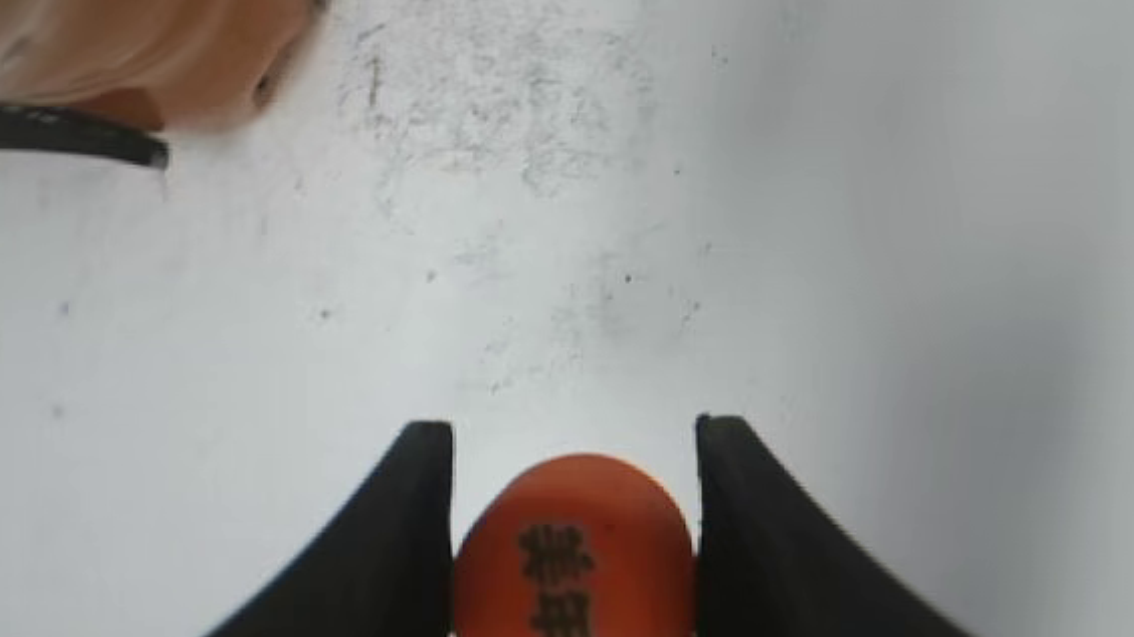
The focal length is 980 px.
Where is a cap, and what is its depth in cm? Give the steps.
Position in the image: (574, 589)
Edges: (453, 593), (696, 593)
Size in pixels = 696 - 453 = 243 px
True size ~ 2.7 cm
Distance = focal length * true size / size in pixels = 980 * 2.7 / 243 = 10.9 cm
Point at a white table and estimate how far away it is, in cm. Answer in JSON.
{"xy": [905, 153], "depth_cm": 22.7}
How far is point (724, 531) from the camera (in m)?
0.097
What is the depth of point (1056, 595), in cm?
23.1
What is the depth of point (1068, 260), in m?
0.225
